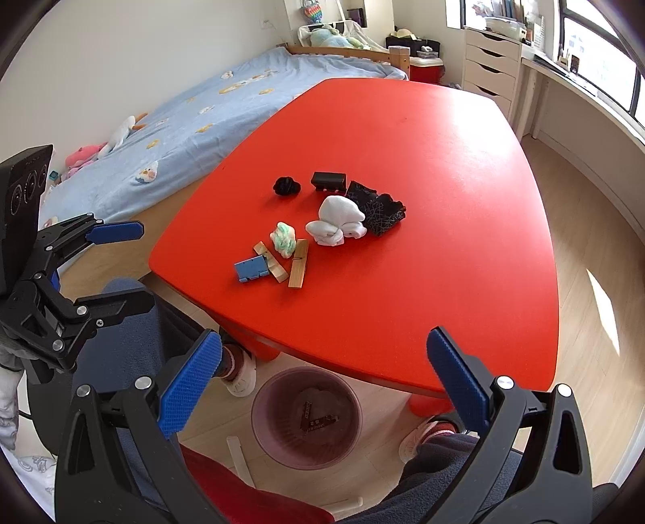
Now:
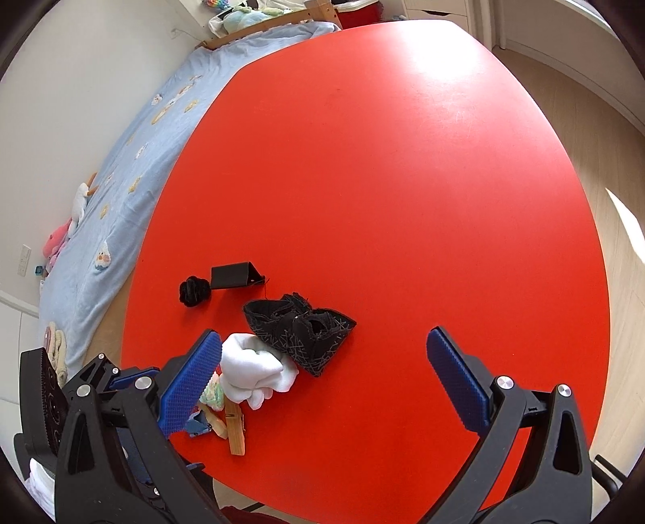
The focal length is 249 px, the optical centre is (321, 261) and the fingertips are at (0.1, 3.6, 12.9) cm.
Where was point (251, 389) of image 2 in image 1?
[338, 227]
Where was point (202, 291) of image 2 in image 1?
[294, 187]
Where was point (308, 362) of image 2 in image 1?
[381, 218]
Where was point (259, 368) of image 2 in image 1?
[354, 210]
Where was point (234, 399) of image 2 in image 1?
[322, 232]
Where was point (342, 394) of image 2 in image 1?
[390, 252]
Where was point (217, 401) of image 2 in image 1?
[289, 246]
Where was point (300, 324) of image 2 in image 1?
[385, 194]
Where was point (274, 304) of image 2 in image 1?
[365, 189]
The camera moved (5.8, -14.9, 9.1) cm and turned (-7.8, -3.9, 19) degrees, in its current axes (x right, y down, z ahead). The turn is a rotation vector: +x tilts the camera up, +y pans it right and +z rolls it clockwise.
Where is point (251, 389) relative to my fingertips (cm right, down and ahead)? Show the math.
Match in image 1: (338, 227)
Lens distortion: too large to triangulate
Depth by eye ≈ 13.4 cm
Right of the camera ≈ -4.3 cm
Down from the camera ≈ 7.9 cm
Offset = (right, down, depth) - fingertips = (-4.3, 7.9, 13.4) - (0.1, 3.6, 12.9) = (-4.4, 4.3, 0.5) cm
If I closed now, would that point be between the fingertips? no
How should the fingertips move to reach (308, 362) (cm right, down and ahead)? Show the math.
Match in image 1: (381, 218)
Lens distortion: small
With the camera's turn undone = (381, 218) rotated by (7.8, 3.9, -19) degrees = (378, 160)
Parallax in y = 160 - 362 = -202 px
Pixels from centre = 160 - 261 = -101 px
Depth = (focal length * move down - pixels from centre * move ahead) / parallax = (249 * (-14.9) - (-101) * 9.1) / (-202) = (-3710.1 - (-919.1)) / (-202) = -2791 / (-202) = 13.8 cm
Right of the camera ≈ -0.8 cm
Down from the camera ≈ 6.0 cm
Offset = (right, down, depth) - fingertips = (-0.8, 6.0, 13.8) - (0.1, 3.6, 12.9) = (-0.9, 2.4, 0.9) cm
If I closed now, would that point be between the fingertips? no
